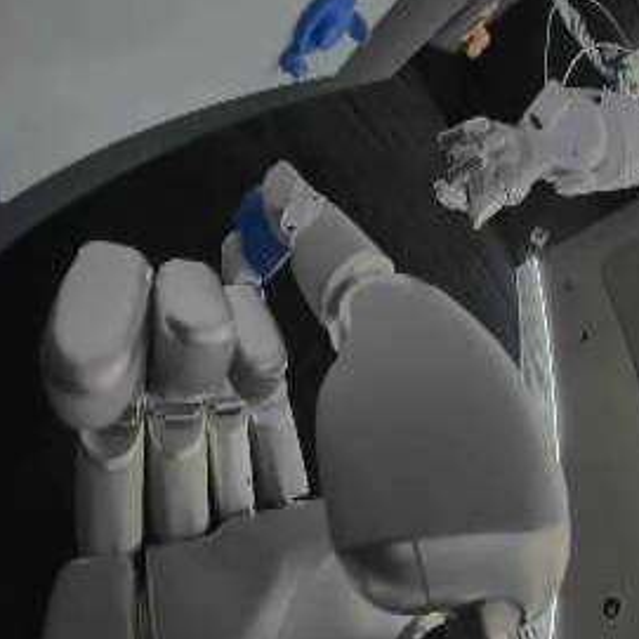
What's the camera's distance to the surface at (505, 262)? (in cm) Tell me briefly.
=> Measured from the camera, the surface at (505, 262) is 234.2cm away.
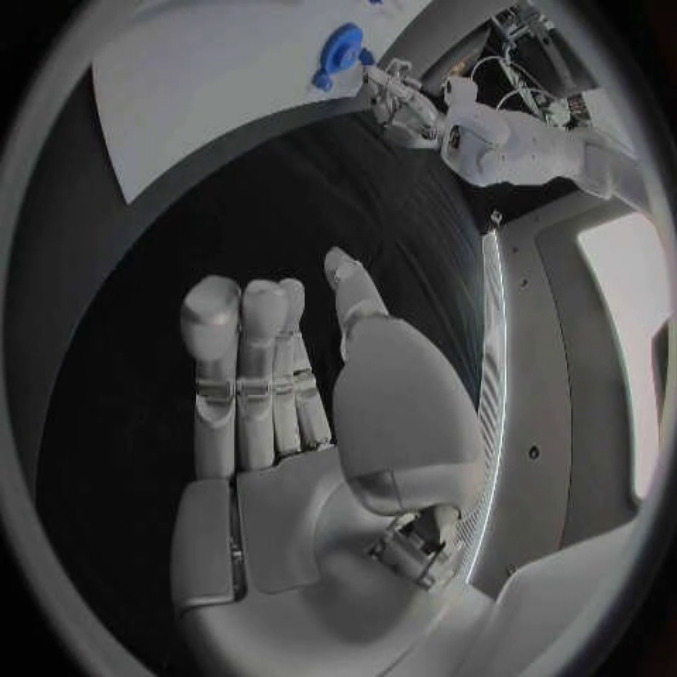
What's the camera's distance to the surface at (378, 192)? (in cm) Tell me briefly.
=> Measured from the camera, the surface at (378, 192) is 87.3cm away.
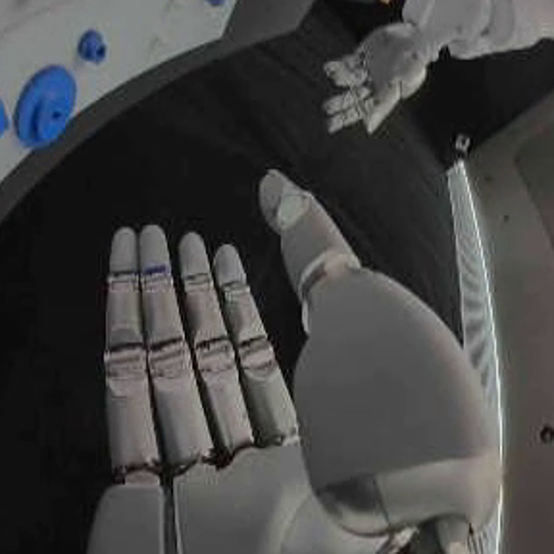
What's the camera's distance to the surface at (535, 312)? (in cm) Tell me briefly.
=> Measured from the camera, the surface at (535, 312) is 101.5cm away.
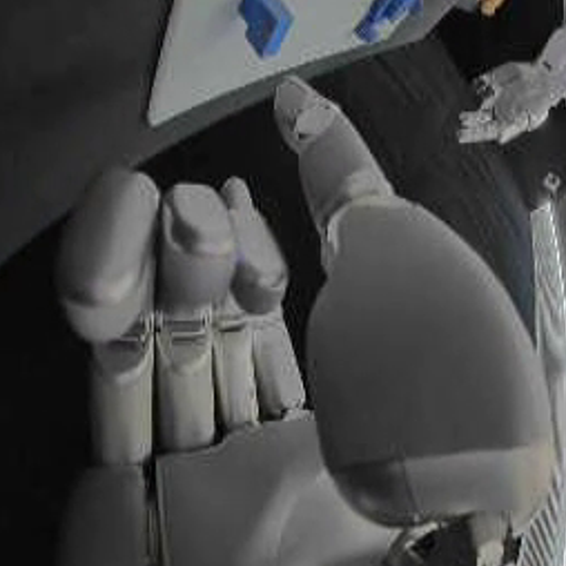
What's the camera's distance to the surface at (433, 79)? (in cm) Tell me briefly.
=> Measured from the camera, the surface at (433, 79) is 150.6cm away.
